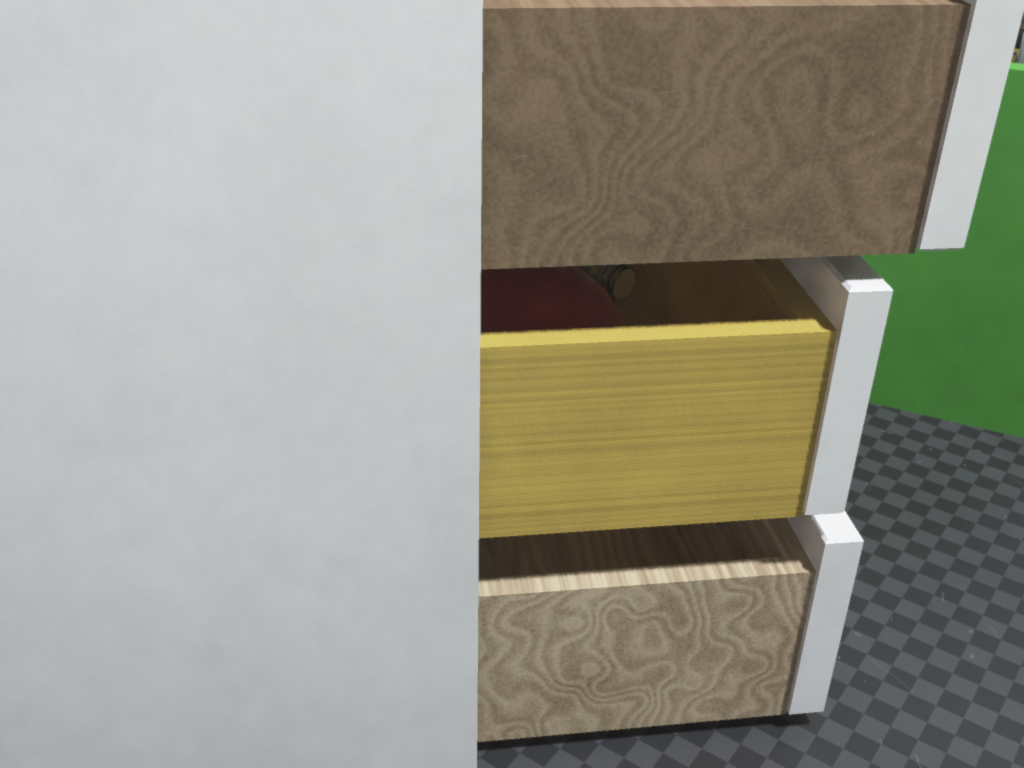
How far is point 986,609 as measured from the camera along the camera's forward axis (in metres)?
0.427

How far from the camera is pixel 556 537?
0.444 meters

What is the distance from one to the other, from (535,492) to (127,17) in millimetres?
160

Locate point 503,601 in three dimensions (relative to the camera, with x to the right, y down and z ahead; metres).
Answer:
(-0.003, 0.064, 0.329)

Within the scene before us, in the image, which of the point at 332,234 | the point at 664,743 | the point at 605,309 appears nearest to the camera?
the point at 332,234

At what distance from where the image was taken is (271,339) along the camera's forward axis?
261 millimetres

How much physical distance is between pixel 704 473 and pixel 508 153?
0.366 feet

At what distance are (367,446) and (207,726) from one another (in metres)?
0.108

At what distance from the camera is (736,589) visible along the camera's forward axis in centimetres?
33.9

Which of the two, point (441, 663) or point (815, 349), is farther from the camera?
point (441, 663)

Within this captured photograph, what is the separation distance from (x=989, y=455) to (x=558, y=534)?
218 millimetres

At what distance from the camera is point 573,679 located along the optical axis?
35.0cm

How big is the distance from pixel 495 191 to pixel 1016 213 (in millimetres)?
317

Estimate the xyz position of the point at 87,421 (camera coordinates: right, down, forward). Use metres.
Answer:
(-0.102, 0.009, 0.266)

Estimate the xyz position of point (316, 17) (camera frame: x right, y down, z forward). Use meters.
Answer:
(-0.040, -0.074, 0.225)

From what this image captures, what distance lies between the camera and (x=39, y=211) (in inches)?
9.37

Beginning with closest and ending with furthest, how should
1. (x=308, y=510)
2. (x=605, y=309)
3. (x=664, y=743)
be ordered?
(x=308, y=510)
(x=605, y=309)
(x=664, y=743)

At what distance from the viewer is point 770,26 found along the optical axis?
0.821 ft

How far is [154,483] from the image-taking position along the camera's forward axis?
0.278 metres

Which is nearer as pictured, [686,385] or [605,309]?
[686,385]

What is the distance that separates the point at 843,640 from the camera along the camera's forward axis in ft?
1.349

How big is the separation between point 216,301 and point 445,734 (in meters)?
0.158

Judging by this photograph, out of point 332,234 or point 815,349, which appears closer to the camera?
point 332,234
